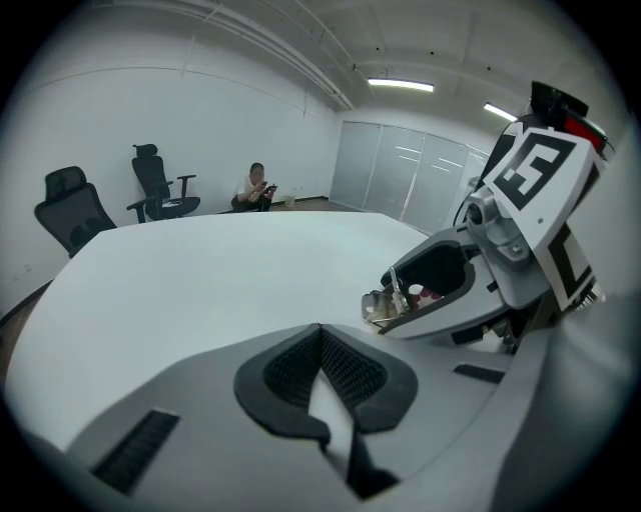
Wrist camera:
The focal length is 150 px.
The depth gap between the surface at [411, 167] and the farther surface at [341, 164] is 2.8 ft.
Of the surface at [392, 215] and the surface at [336, 255], the camera is farther from the surface at [392, 215].
As the crow flies, the surface at [341, 164] to the surface at [336, 255] is 14.3 ft.
